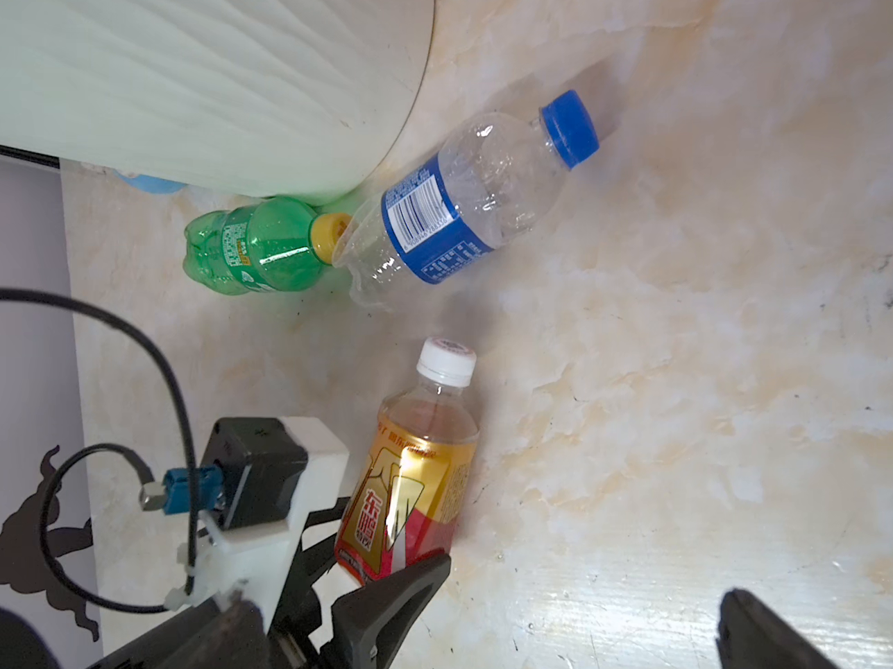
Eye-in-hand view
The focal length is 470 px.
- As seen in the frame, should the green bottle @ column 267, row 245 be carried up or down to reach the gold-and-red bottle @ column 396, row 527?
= down
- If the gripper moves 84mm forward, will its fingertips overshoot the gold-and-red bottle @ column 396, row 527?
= No.
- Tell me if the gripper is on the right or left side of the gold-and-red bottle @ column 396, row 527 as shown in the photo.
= right
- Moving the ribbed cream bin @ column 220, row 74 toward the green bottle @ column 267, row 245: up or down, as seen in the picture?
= down
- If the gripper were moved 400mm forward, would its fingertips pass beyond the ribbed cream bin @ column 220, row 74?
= Yes.
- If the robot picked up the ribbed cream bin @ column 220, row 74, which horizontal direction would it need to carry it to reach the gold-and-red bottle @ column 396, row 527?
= right
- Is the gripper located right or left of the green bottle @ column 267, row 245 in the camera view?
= right
